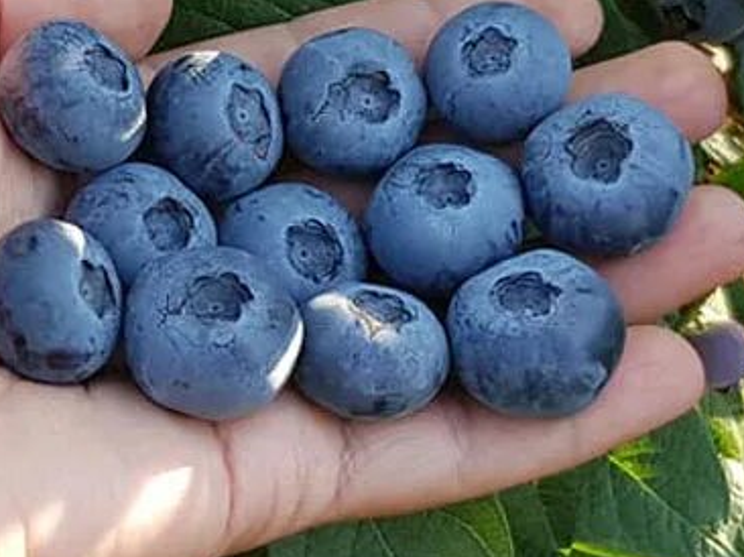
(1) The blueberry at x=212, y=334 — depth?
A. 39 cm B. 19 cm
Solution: A.
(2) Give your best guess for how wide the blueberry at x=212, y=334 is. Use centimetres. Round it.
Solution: 2 cm
